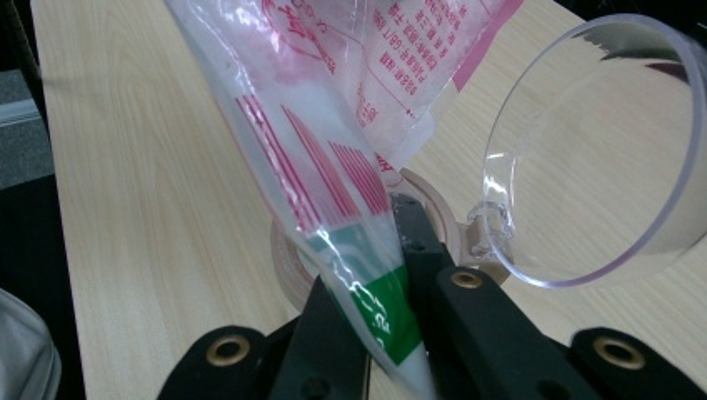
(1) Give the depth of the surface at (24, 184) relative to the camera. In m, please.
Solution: 0.362 metres.
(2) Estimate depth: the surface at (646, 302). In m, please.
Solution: 0.242 metres.
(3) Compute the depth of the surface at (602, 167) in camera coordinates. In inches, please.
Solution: 11.9 inches.
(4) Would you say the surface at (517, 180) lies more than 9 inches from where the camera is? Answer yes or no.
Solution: No.
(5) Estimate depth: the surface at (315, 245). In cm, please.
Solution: 6.6 centimetres.
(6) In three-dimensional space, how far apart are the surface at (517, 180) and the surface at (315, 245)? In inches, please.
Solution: 4.4 inches.
